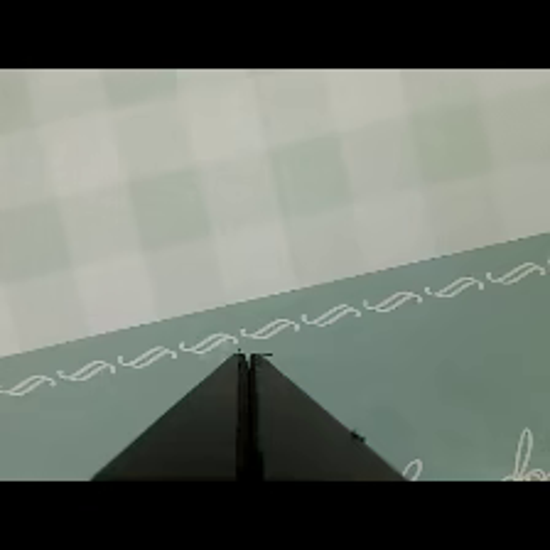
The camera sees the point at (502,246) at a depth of 0.327m.
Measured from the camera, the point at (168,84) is 0.318m away.
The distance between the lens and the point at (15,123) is 0.319m.
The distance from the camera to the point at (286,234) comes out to 0.326m.
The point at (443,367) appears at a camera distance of 0.332m.
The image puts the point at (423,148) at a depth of 0.322m.
